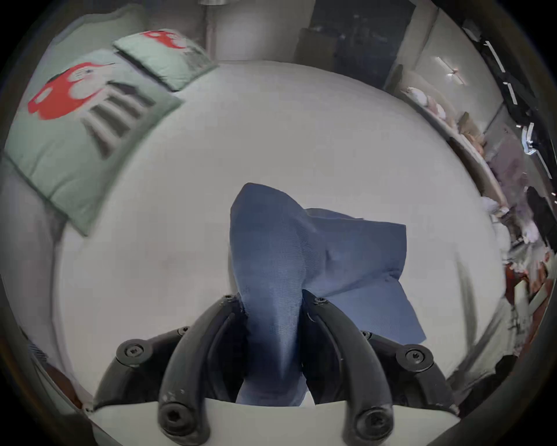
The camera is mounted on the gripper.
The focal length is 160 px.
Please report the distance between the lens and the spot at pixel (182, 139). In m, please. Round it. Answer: That's 0.26 m.
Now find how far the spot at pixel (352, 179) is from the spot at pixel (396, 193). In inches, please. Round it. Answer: That's roughly 4 in.
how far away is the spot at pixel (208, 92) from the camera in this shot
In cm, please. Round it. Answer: About 37 cm.
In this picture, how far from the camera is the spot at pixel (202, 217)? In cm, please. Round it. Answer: That's 19 cm.
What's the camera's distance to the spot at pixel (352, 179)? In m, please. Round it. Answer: Around 0.26 m.
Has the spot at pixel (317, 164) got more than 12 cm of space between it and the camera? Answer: yep
